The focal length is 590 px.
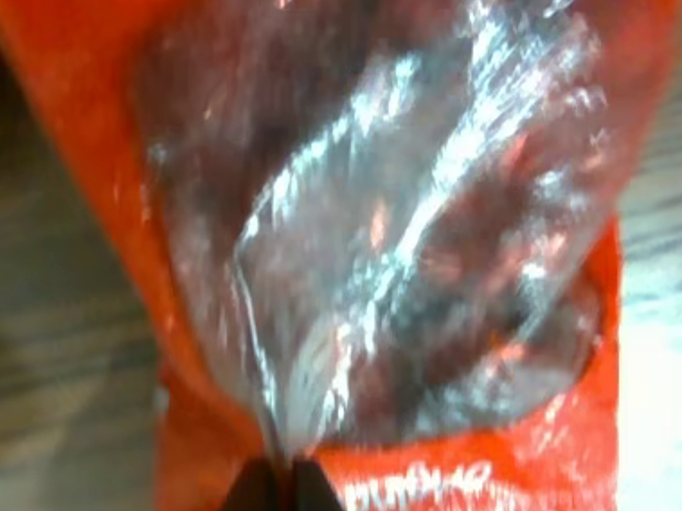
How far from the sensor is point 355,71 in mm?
106

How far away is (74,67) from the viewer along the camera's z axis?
99mm

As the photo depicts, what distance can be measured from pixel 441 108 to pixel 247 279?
4.7cm

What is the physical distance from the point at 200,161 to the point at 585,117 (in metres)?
0.07

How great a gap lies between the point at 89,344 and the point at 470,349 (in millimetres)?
80

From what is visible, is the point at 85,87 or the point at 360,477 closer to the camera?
the point at 85,87

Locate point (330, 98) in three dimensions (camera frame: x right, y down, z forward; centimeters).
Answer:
(-0.2, -2.8, 10.6)

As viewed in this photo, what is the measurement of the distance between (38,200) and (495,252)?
9.1cm

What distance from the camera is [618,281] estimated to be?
0.437ft

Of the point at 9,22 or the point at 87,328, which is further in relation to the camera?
the point at 87,328

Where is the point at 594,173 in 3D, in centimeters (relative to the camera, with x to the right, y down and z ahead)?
(4.9, -1.6, 12.1)

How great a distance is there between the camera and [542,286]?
12.2 cm

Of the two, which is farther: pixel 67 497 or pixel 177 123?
pixel 67 497

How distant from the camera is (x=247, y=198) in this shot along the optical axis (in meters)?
0.11

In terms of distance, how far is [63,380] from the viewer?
12.0 cm

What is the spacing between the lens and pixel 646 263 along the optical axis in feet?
0.44

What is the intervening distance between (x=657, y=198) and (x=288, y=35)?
86mm

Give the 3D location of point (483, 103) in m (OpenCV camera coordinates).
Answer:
(0.026, -0.028, 0.111)

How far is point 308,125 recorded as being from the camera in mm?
107

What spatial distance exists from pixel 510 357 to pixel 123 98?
9.2 cm

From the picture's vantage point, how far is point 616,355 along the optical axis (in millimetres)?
137
